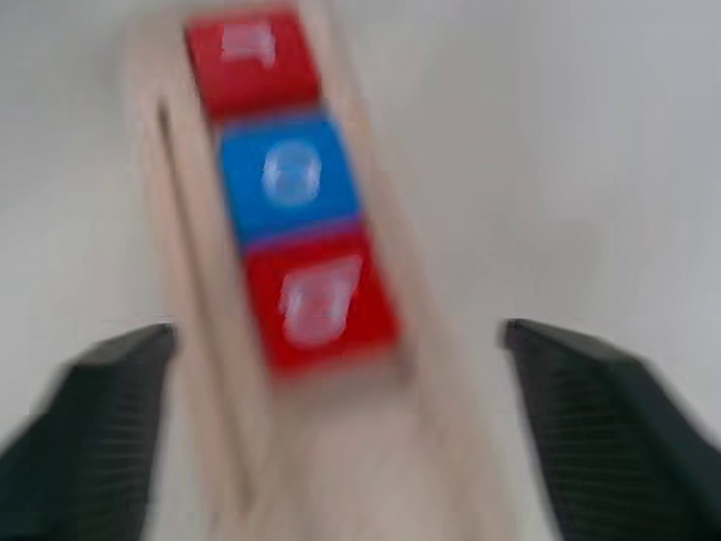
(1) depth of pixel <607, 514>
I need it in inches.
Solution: 2.9 inches
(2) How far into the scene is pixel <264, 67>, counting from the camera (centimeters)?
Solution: 15.2 centimeters
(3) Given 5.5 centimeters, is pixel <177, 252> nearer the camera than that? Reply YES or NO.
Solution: NO
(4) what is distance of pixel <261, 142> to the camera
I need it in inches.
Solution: 5.4 inches
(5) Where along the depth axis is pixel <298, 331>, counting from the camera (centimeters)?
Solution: 12.1 centimeters
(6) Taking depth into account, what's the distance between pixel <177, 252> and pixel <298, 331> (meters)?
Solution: 0.037 meters
